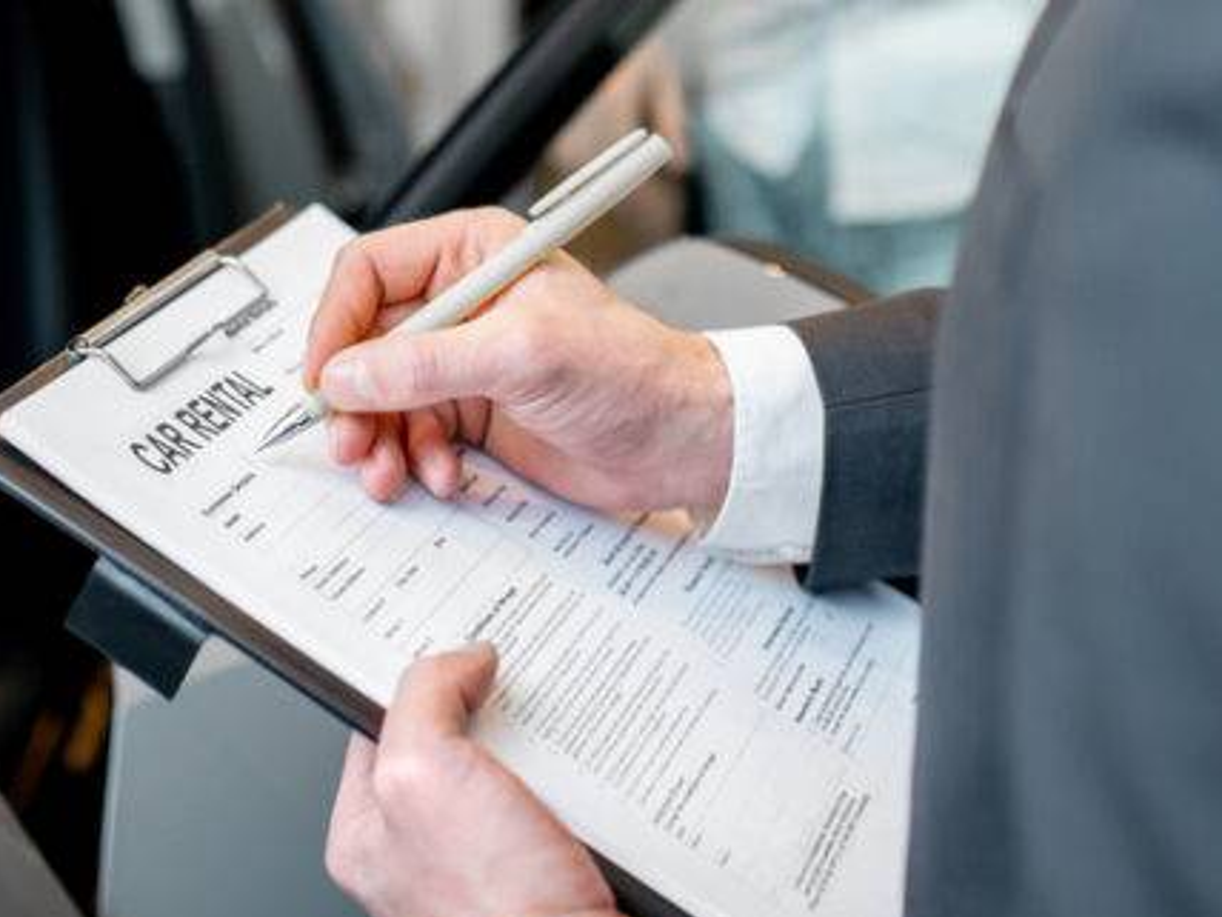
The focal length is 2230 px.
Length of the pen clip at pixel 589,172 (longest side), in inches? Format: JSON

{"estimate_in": 1.8}

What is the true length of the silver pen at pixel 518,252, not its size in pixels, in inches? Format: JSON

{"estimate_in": 6.1}

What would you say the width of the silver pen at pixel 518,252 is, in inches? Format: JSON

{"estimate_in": 0.4}

